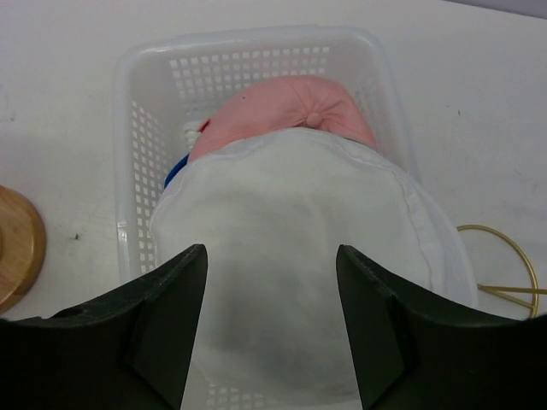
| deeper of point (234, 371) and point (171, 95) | point (171, 95) |
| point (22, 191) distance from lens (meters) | 0.381 |
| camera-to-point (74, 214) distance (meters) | 0.381 |
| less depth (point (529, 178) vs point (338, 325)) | point (338, 325) |
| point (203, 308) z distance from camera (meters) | 0.165 |
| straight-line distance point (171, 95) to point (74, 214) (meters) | 0.175 |
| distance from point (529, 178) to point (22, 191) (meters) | 0.620 |
